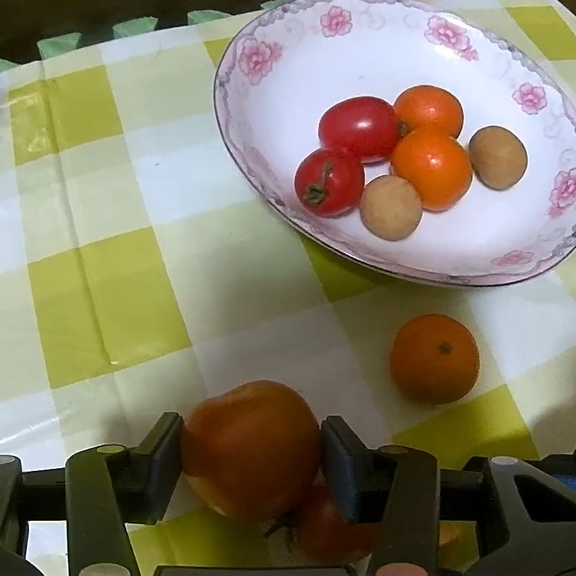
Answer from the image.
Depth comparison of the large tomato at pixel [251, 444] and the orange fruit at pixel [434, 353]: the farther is the orange fruit.
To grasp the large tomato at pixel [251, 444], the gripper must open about 3.9 cm.
